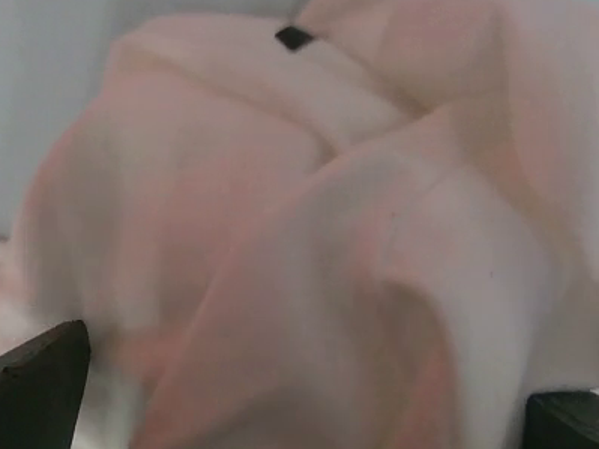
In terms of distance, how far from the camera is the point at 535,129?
11.7 cm

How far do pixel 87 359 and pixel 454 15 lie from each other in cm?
11.8

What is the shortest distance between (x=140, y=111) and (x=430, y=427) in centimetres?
9.0

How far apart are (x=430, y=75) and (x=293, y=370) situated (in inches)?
2.86

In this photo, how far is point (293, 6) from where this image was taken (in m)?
0.181

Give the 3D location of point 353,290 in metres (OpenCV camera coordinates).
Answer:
(0.010, 0.012, 0.107)

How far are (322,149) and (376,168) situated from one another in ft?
0.058

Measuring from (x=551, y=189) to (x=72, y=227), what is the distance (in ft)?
0.337

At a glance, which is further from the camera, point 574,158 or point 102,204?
point 102,204

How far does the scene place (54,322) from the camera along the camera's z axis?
0.141 meters

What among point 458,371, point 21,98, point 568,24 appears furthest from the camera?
point 21,98

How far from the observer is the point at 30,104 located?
0.185m

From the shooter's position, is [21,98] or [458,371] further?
[21,98]

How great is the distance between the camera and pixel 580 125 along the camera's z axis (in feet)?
0.375

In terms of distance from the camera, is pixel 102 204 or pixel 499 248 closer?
pixel 499 248

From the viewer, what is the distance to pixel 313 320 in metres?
0.106

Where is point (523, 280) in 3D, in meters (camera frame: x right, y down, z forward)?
(0.039, 0.010, 0.105)

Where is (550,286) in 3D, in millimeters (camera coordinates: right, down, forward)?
(45, 11, 107)

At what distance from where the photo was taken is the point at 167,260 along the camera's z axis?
12.9cm

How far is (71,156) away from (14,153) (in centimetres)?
6.7

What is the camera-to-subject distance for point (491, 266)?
0.104 m

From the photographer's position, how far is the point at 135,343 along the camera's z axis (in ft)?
0.436

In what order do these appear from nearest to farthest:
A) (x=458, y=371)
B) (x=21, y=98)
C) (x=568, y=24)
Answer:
(x=458, y=371) → (x=568, y=24) → (x=21, y=98)
